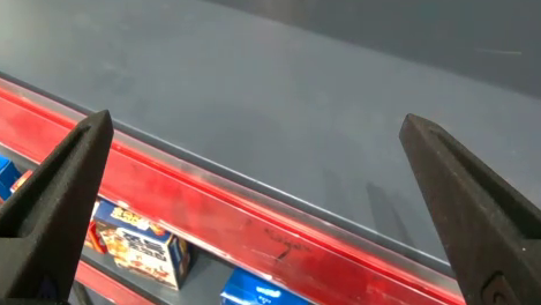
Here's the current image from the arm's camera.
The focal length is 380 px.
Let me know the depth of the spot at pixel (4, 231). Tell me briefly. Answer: 2.9 inches or so.
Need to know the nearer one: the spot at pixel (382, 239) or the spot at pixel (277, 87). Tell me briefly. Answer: Looks like the spot at pixel (382, 239).
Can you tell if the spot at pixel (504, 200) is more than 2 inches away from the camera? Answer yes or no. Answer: yes
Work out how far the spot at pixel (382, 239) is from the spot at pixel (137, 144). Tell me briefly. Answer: ~5.1 inches
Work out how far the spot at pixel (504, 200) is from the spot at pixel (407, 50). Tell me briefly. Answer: Best guess: 7.4 inches.
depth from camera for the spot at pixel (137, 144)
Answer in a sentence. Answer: It's 7.7 inches away.
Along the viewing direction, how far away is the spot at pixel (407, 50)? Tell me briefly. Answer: 10.2 inches from the camera.
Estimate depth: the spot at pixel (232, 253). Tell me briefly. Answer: Roughly 7.6 inches from the viewpoint.
